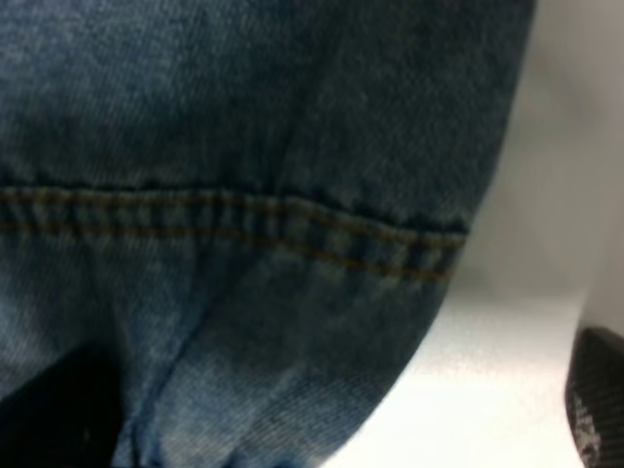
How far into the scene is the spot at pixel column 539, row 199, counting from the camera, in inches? 4.5 inches
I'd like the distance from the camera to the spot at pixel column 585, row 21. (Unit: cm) 10.3 centimeters
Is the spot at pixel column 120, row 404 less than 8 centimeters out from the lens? no
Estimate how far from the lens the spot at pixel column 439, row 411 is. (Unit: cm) 13.2 centimeters
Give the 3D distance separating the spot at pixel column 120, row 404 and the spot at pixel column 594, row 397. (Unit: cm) 9.2 centimeters
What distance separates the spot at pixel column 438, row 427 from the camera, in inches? 5.3 inches
